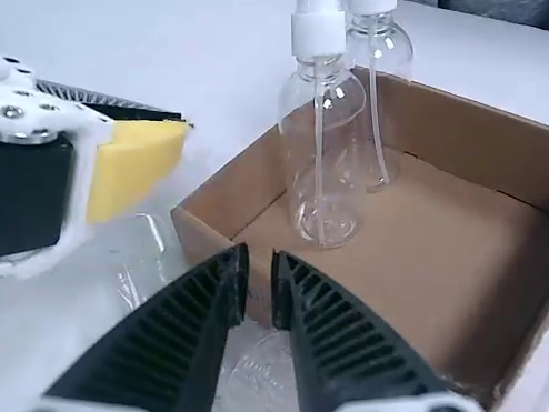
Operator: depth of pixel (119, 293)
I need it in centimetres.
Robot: From the viewpoint of this photo, pixel (119, 293) is 28.5 cm away.
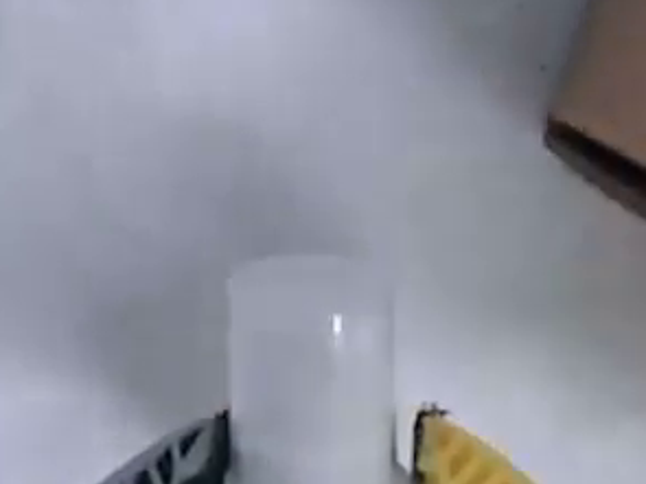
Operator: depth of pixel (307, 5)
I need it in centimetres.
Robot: From the viewpoint of this photo, pixel (307, 5) is 12.3 cm away.
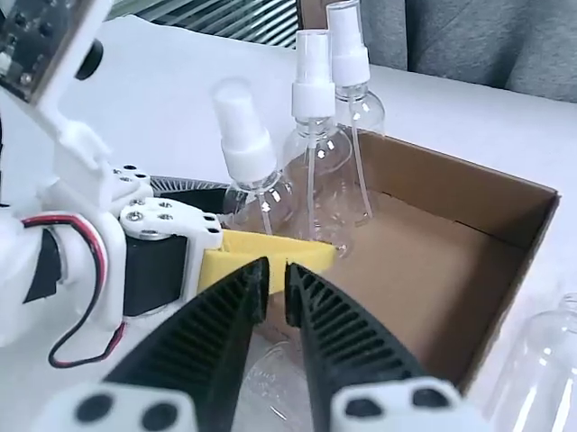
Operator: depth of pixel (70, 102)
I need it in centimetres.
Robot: From the viewpoint of this photo, pixel (70, 102) is 53.0 cm away.
